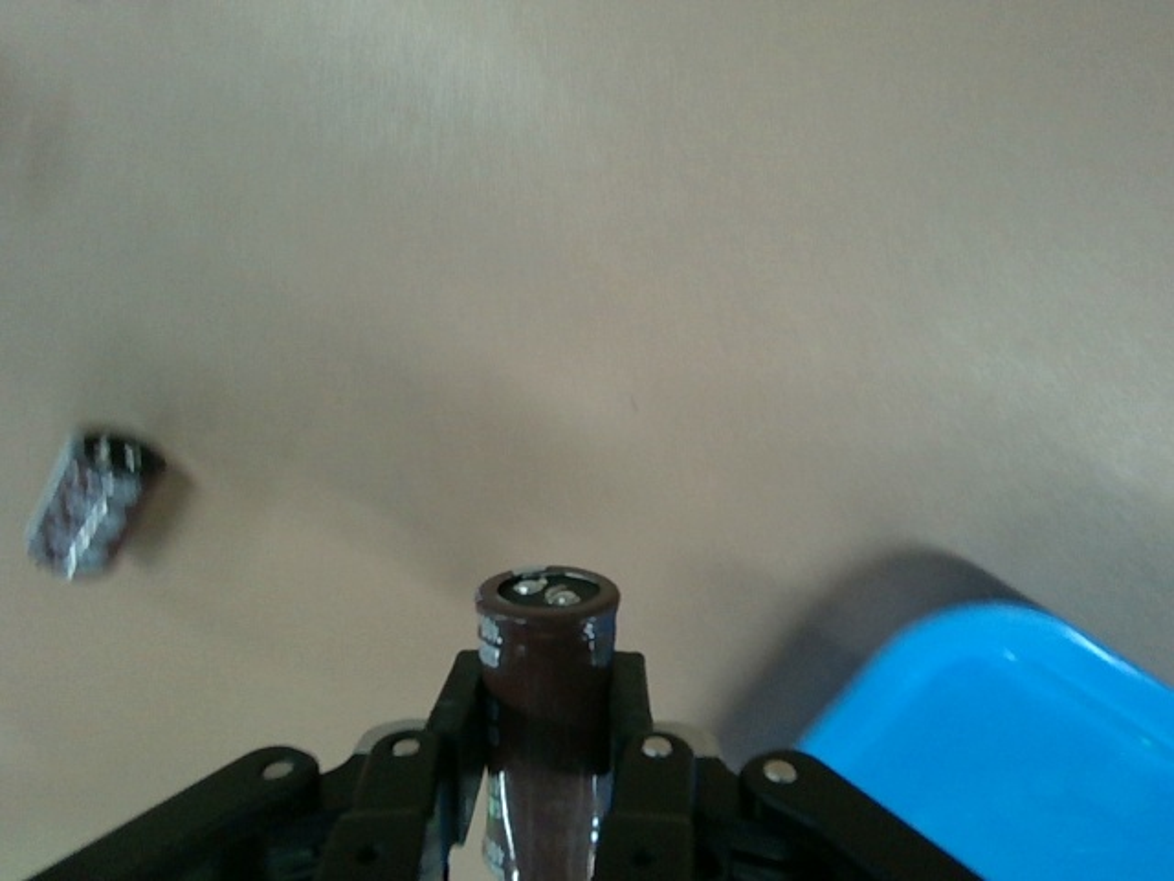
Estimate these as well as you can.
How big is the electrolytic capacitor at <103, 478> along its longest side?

~5.1 centimeters

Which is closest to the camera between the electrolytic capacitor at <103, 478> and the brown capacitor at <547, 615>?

The brown capacitor

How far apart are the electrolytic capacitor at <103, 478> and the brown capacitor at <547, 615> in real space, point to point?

~18.6 centimeters

